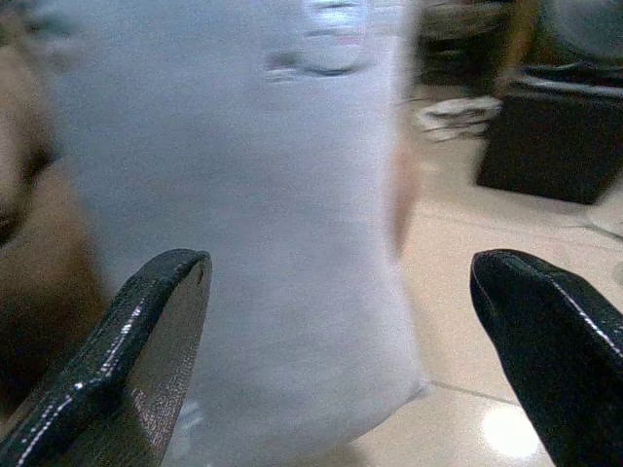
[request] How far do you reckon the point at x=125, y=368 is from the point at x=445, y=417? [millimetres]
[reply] 727mm
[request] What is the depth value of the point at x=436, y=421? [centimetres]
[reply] 66.7cm
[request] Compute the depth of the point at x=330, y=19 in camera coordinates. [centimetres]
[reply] 23.0cm
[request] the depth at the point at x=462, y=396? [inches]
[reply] 27.7in
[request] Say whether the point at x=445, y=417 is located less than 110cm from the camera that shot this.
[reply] Yes
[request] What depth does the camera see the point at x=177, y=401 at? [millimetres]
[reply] 82mm
